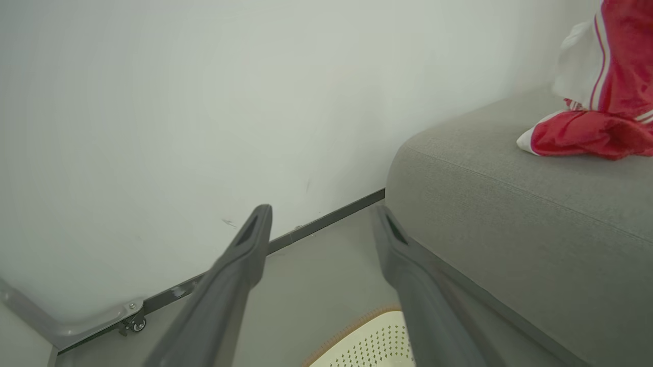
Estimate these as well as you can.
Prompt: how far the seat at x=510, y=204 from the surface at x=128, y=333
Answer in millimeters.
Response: About 969 mm

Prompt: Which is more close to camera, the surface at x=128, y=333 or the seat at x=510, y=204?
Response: The seat at x=510, y=204

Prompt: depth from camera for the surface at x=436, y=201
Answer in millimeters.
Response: About 543 mm

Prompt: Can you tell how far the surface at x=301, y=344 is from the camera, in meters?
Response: About 0.591 m

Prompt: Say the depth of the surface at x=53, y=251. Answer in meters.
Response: About 0.541 m

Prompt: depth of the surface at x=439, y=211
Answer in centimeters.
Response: About 54.2 cm

